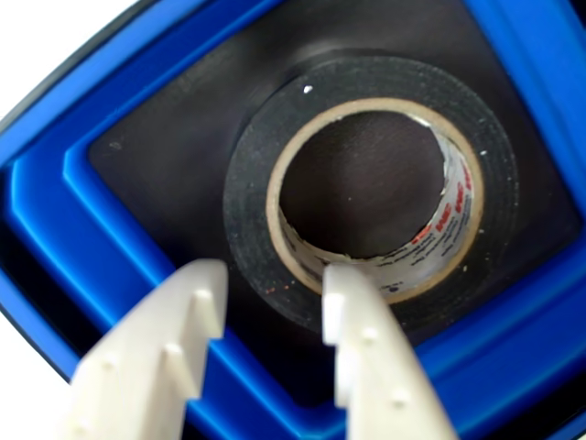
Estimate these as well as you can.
The distance from the camera to the spot at (172, 164) is 0.128 m.
Relative to the camera, the spot at (336, 209) sits at a depth of 0.137 m.
A string stretched from the spot at (308, 187) to the spot at (172, 164) would measure 0.079 m.
The camera sees the spot at (380, 222) at a depth of 0.138 m.
The range from the camera to the spot at (408, 135) is 0.127 m.
Looking through the camera, the spot at (308, 187) is about 0.134 m away.
Along the camera's viewing axis, the spot at (472, 60) is 0.120 m out.
